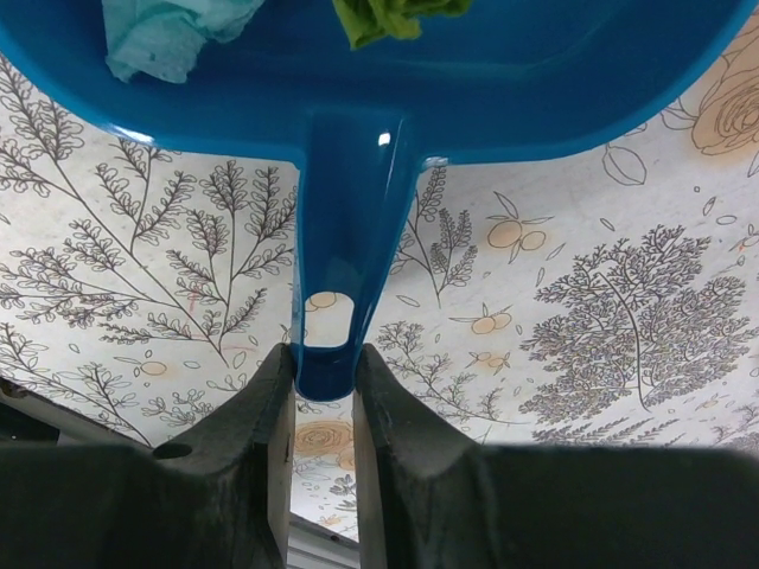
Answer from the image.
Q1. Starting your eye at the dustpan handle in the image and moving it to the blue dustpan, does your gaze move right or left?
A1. Right

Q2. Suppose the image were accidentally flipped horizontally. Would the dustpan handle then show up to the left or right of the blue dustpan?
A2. Right

